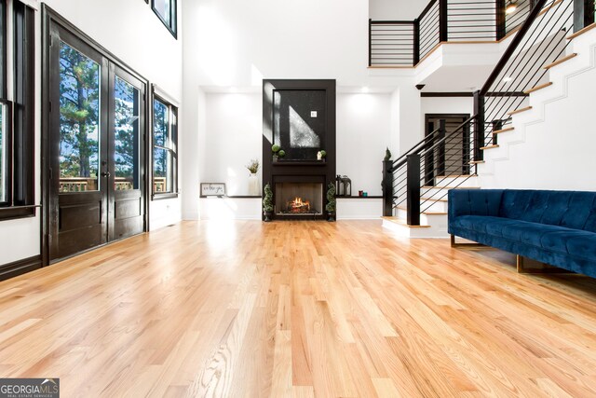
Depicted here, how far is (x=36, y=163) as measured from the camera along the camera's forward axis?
2.97m

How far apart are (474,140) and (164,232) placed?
5.01 metres

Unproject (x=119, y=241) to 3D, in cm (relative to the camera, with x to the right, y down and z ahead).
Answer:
(-235, 56, 439)

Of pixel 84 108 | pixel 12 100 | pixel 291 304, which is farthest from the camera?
pixel 84 108

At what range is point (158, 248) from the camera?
12.9ft

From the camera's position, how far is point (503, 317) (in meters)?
1.86

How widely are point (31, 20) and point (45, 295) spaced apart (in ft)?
7.78

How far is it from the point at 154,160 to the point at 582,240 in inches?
225

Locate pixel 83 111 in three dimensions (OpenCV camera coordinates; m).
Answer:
(-2.36, -0.96, 3.66)

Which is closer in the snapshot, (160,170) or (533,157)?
(533,157)

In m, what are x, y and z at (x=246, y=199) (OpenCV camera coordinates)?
(-1.12, 0.02, 7.21)

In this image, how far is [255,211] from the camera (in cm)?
723

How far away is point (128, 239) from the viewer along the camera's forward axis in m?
4.64

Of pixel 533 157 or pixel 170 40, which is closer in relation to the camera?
pixel 533 157

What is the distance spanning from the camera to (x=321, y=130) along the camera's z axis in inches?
275

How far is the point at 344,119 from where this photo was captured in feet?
24.9

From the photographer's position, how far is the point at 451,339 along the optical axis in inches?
62.4

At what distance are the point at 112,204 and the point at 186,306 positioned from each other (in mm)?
2881

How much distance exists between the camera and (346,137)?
7.57 m

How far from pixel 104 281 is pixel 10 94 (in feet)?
5.76

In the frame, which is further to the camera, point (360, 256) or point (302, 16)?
point (302, 16)

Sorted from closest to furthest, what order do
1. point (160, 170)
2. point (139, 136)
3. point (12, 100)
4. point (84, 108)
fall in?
point (12, 100) → point (84, 108) → point (139, 136) → point (160, 170)

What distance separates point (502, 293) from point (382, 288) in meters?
0.81
